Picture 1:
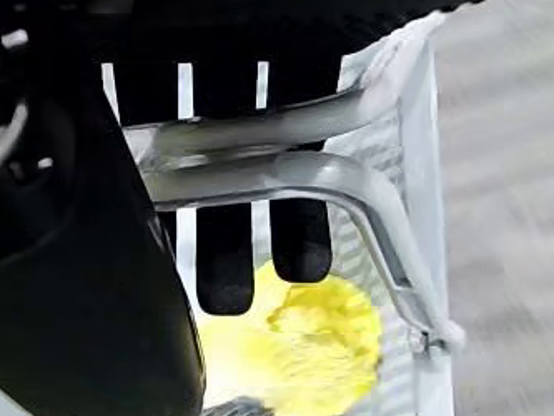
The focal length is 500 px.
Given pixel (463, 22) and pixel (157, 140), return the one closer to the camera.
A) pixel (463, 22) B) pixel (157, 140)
B
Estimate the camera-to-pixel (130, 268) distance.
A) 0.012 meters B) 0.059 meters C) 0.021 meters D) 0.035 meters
B
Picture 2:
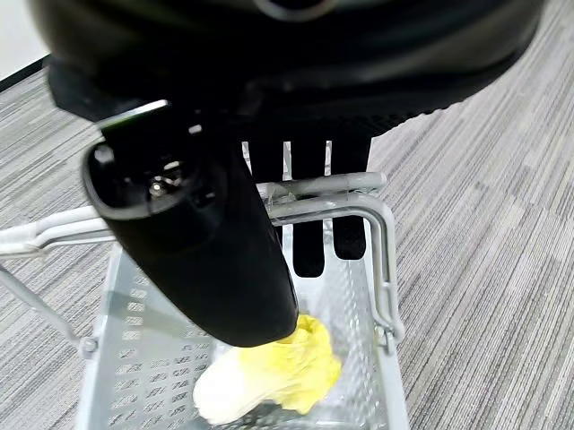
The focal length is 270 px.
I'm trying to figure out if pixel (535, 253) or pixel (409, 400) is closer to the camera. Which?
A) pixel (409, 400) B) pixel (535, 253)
A
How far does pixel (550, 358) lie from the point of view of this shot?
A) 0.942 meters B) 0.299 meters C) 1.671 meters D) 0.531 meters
D
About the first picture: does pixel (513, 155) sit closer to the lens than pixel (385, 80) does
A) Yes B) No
B
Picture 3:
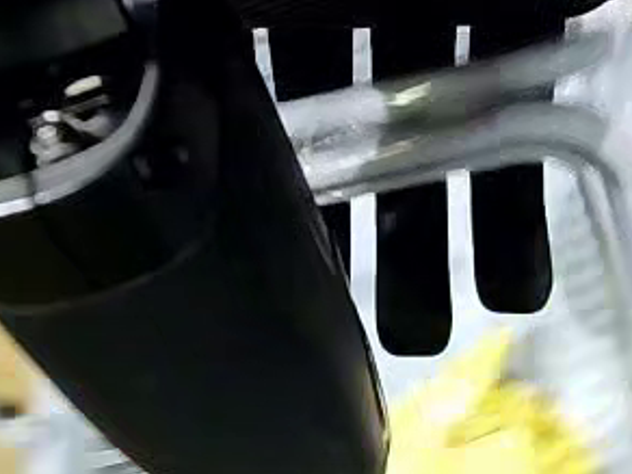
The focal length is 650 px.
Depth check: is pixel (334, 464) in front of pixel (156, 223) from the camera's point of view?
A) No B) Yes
A
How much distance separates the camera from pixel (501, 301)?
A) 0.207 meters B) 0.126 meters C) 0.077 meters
B
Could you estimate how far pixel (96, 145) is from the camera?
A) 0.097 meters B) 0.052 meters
B
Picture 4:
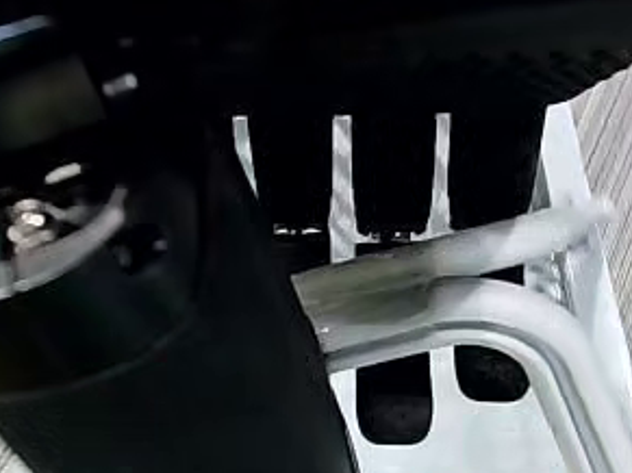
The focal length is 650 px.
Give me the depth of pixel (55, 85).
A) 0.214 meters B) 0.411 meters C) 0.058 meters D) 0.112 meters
C
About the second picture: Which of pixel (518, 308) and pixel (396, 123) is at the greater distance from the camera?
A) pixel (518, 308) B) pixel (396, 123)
A
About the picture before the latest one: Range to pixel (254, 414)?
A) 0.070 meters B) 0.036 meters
A
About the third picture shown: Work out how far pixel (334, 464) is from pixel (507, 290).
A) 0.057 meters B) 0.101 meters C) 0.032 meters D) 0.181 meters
A
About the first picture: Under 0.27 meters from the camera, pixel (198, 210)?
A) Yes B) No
A
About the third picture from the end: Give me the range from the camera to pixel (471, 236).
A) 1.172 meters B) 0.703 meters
B
